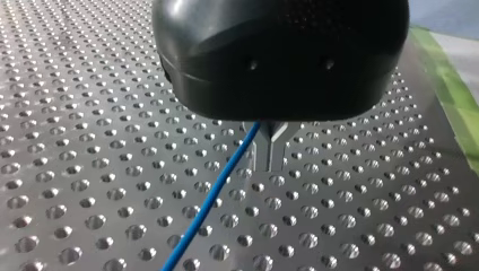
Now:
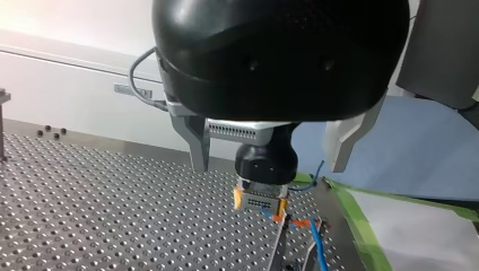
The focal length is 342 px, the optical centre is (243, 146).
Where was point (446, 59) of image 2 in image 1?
out of view
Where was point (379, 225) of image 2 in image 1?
[456, 52]
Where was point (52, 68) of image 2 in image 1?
out of view
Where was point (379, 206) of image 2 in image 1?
[461, 42]
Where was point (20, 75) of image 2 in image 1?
out of view
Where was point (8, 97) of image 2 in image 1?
out of view
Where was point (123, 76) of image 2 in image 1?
out of view
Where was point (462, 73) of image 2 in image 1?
out of view
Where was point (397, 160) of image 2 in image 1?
out of view
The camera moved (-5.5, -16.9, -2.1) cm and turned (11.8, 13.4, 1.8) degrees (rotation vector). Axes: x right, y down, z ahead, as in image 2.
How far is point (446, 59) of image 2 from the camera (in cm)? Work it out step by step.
In image 1: out of view, so can't triangulate
Estimated depth ≈ 112.6 cm
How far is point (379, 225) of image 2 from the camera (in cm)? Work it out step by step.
In image 1: (456, 52)
Lens distortion: small
Corrected for the turn = (456, 52) rotated by (-11.8, -13.4, -1.8) degrees = (351, 126)
Parallax in y = 126 − 225 = -99 px
Pixels from centre = 126 − 146 = -20 px
Depth = (focal length × move down − pixels from centre × move ahead) / parallax = (342 × (-16.9) − (-20) × (-2.1)) / (-99) = (-5779.8 − 42) / (-99) = -5821.8 / (-99) = 58.8 cm
